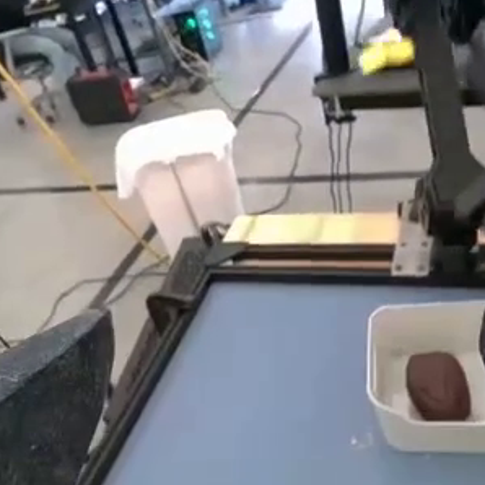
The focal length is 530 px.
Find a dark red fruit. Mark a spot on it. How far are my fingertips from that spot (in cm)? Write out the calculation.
Where the fingertips would meet: pixel (311, 328), depth ≈ 11.0 cm
Dark red fruit: pixel (438, 384), depth ≈ 52.0 cm
Ahead = object depth - fingertip depth = 52.0 - 11.0 = 41.0 cm
Right of the fingertips ≈ 16.4 cm
Down from the fingertips ≈ 12.8 cm
Straight-line distance = √(ahead² + right² + down²) = √(41.0² + 16.4² + 12.8²) = 46.0 cm
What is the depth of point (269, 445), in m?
0.578
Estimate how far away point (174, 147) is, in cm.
195.8
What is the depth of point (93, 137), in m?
3.960
